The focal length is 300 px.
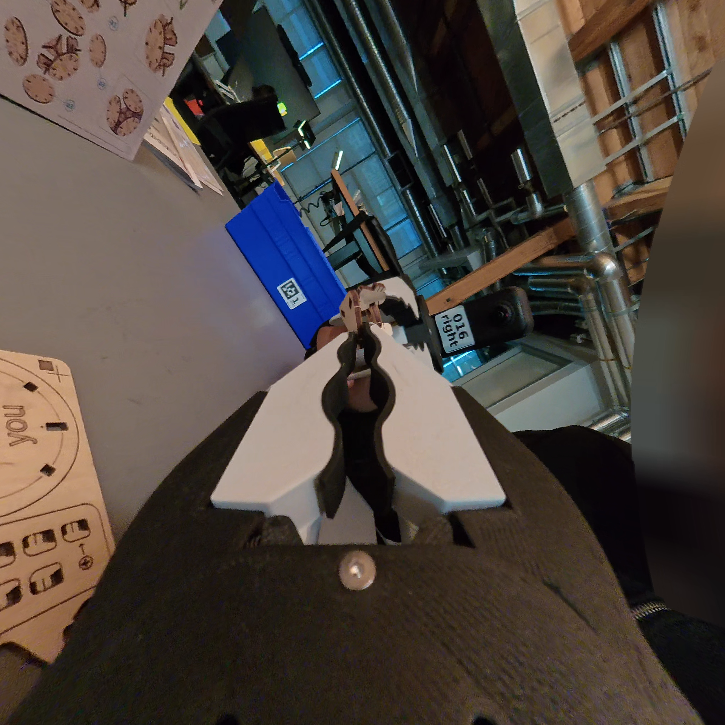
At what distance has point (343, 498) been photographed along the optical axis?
1.032 ft

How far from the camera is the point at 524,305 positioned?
0.25 meters

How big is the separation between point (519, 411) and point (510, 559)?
3451mm

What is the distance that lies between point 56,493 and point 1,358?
0.163 feet

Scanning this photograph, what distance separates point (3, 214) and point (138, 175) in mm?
183

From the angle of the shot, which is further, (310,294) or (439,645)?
(310,294)

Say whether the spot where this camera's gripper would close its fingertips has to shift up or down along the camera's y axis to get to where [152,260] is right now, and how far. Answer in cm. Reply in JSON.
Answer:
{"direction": "up", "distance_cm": 6.1}

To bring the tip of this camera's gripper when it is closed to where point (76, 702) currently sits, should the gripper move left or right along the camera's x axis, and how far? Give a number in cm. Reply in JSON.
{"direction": "left", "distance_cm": 3.6}

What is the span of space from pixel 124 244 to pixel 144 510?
212 mm

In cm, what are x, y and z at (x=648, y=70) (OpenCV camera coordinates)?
(208.5, -212.3, 221.4)

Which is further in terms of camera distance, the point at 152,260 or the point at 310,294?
the point at 310,294

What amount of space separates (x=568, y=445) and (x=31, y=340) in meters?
0.45

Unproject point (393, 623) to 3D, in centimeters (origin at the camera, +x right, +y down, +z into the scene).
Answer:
(0.4, 3.8, 4.4)

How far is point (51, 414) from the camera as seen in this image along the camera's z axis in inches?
4.24

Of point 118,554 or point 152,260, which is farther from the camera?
point 152,260

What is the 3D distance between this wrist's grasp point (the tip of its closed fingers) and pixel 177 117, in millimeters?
660

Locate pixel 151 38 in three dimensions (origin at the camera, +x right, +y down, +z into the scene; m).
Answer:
(-0.156, -0.239, 0.225)

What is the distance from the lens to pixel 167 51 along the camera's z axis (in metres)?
0.24

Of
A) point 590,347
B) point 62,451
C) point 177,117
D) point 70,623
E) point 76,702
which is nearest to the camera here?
point 76,702

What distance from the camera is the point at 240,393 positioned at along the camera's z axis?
0.24 metres

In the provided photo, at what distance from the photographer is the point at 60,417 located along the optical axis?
0.11m

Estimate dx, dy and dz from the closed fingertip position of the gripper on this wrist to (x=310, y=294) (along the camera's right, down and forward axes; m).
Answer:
(-0.081, -0.091, 0.319)

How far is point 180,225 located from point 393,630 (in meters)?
0.37

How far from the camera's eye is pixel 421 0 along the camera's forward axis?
11.470 feet

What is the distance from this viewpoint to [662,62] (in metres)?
2.13

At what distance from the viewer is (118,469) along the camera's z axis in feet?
0.40

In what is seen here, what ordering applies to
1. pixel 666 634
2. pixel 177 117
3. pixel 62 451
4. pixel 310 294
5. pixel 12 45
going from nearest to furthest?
1. pixel 62 451
2. pixel 12 45
3. pixel 666 634
4. pixel 310 294
5. pixel 177 117
